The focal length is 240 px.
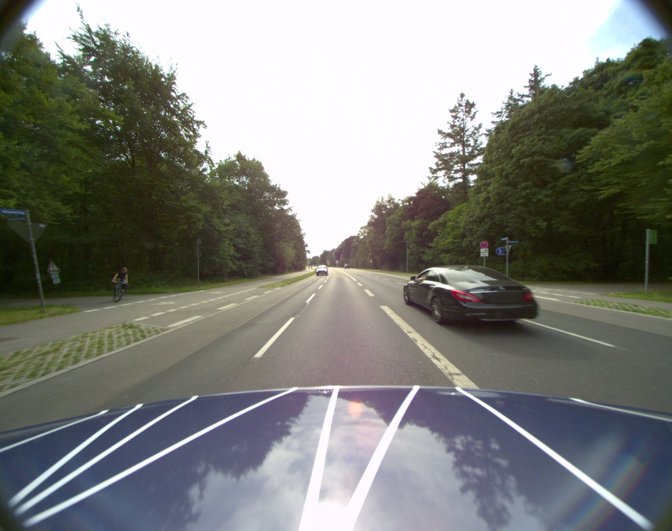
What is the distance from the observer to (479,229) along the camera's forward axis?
21384mm

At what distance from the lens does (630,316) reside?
660 centimetres

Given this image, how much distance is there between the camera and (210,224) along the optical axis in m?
21.4

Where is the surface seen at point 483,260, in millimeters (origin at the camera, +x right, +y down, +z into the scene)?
(14147, -708, 22805)

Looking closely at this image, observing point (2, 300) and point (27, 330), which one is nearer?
point (27, 330)

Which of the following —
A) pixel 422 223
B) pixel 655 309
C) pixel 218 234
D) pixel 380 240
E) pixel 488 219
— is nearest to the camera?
pixel 655 309

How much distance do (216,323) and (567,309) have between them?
815 cm

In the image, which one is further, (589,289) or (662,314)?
(589,289)

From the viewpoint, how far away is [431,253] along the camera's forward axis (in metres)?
31.5

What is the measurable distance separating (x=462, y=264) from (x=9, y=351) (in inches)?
1171

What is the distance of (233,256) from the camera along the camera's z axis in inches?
1086

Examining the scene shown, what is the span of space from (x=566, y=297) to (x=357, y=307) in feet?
20.4

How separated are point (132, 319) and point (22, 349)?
2.83 m

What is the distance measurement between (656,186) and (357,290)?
1828cm

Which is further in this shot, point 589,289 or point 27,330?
point 589,289

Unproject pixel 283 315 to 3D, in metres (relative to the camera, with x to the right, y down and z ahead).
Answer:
(-1.87, 1.64, 8.23)

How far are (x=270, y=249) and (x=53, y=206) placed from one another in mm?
35584

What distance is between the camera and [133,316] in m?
8.46

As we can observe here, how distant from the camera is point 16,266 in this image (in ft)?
56.4

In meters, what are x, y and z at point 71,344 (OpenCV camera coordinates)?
(-6.23, 1.78, 5.53)

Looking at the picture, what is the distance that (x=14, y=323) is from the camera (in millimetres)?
7216

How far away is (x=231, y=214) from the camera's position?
31.0 meters

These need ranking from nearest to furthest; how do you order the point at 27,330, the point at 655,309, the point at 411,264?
the point at 27,330 < the point at 655,309 < the point at 411,264
